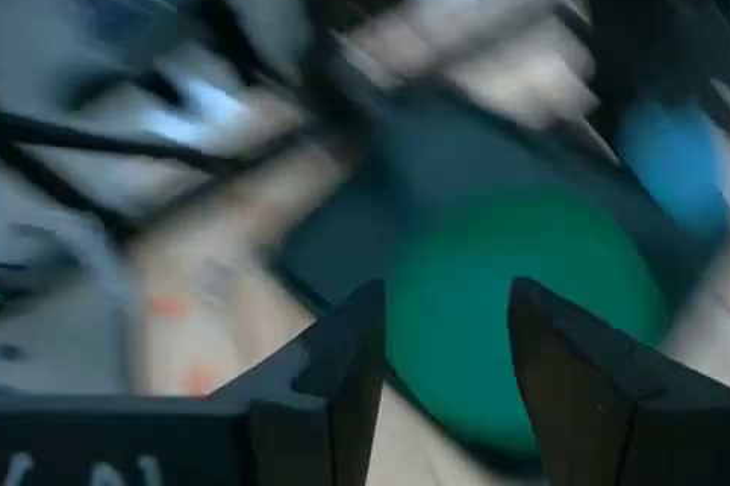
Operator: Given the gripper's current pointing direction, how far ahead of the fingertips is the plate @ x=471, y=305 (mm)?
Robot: about 355 millimeters
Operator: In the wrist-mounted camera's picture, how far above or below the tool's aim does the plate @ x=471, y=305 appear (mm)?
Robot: down by 214 millimeters
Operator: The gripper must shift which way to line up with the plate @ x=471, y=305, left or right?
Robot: right
